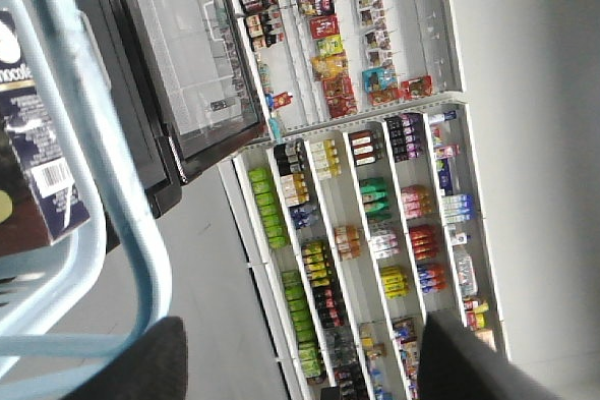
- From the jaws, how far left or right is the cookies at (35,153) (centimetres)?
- 13.7 centimetres to the left.
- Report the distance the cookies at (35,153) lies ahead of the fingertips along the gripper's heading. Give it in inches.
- Around 6.1 inches to go.
